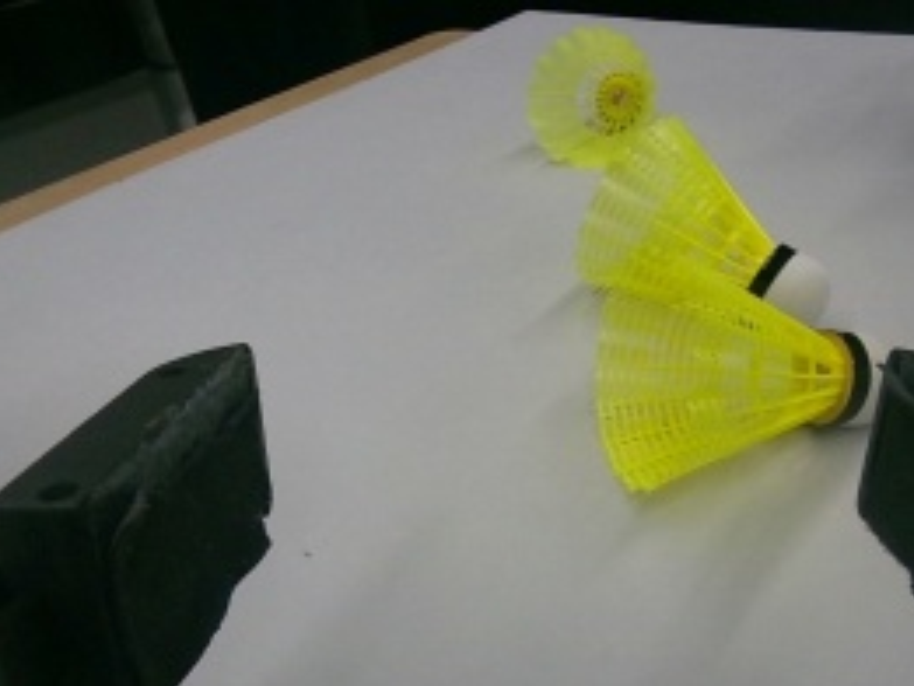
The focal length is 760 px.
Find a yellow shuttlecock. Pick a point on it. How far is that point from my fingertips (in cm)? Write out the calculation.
Where the fingertips would meet: pixel (583, 464), depth ≈ 11.2 cm
Yellow shuttlecock: pixel (590, 96), depth ≈ 38.8 cm
Ahead = object depth - fingertip depth = 38.8 - 11.2 = 27.6 cm
Right of the fingertips ≈ 3.0 cm
Down from the fingertips ≈ -17.2 cm
Straight-line distance = √(ahead² + right² + down²) = √(27.6² + 3.0² + (-17.2)²) = 32.7 cm
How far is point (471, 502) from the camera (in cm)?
20.7
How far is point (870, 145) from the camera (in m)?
0.382
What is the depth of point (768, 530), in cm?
19.3
